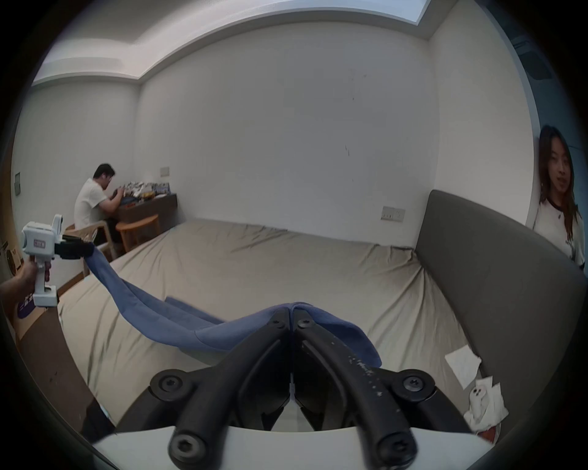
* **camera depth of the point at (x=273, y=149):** 115.4cm.
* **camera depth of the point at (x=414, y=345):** 43.6cm.
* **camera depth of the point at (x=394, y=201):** 108.3cm.
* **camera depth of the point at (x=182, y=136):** 126.4cm.
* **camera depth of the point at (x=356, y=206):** 116.9cm.
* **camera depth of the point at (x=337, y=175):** 112.5cm.
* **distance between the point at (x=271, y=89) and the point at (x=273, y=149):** 49.0cm.
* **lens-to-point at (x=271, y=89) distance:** 97.9cm.
